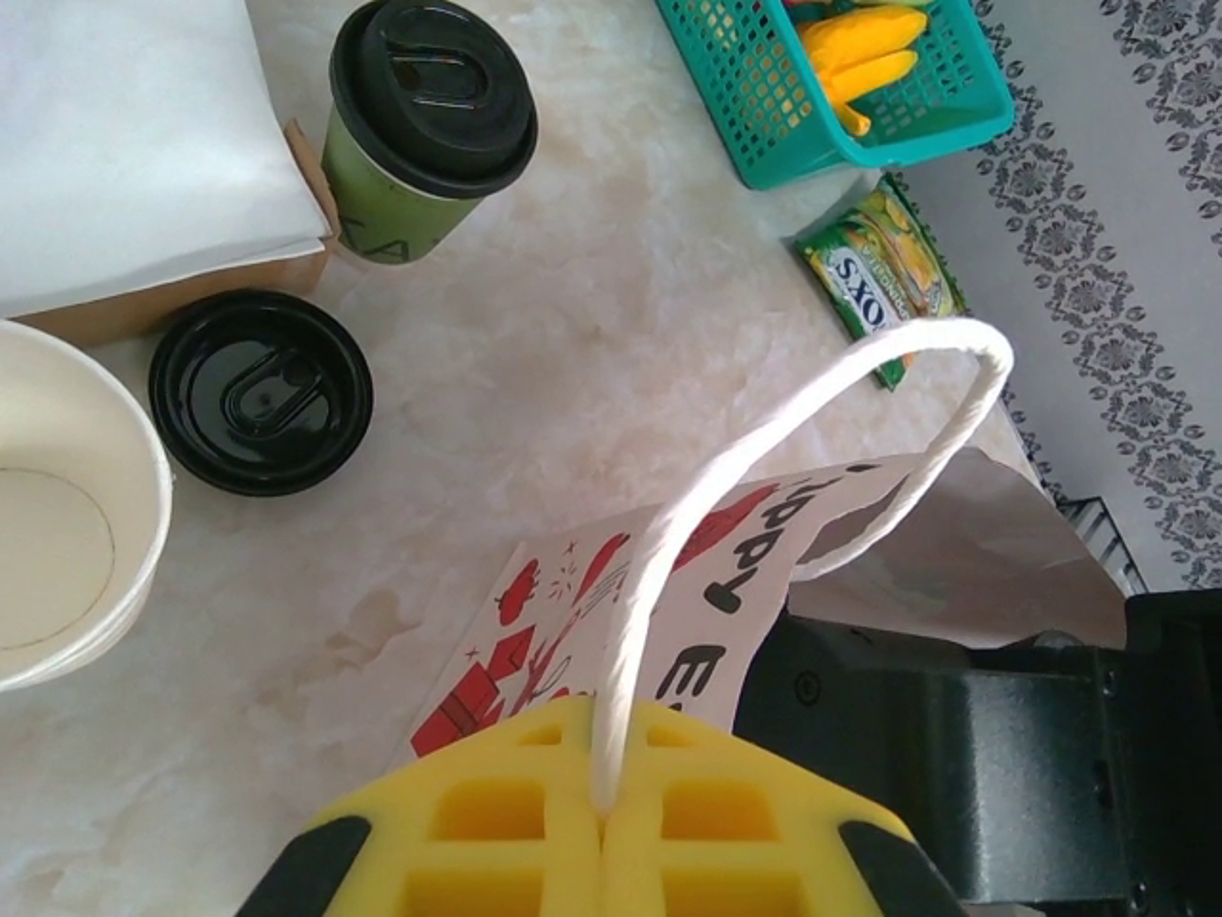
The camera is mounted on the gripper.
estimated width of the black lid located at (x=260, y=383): 3.5 inches
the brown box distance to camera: 11.7 inches
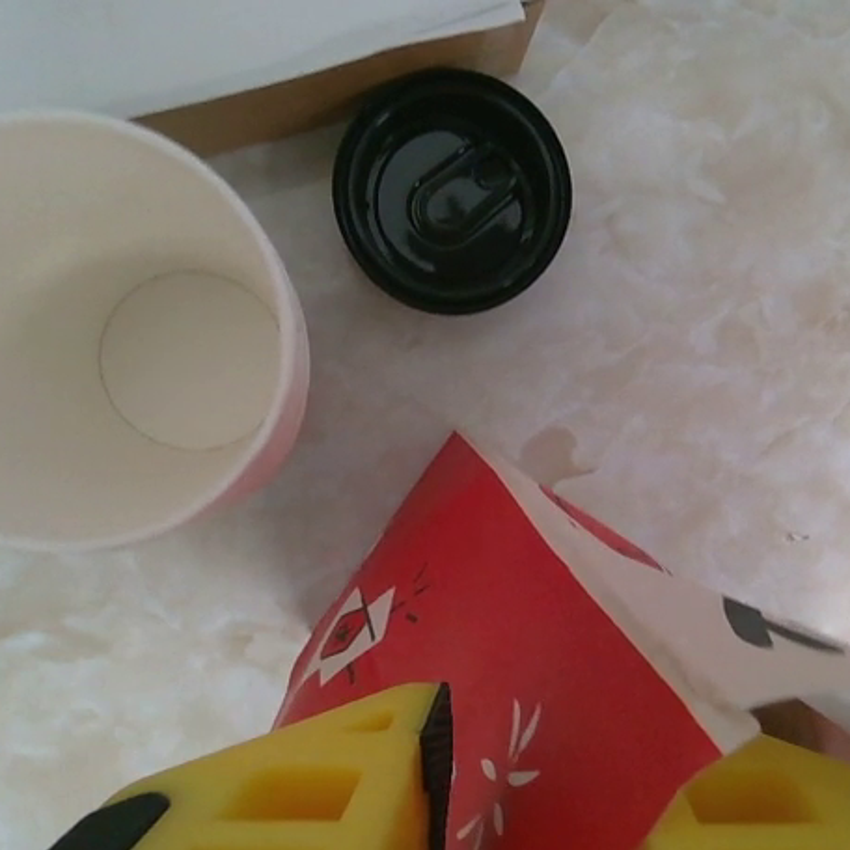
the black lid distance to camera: 11.5 inches
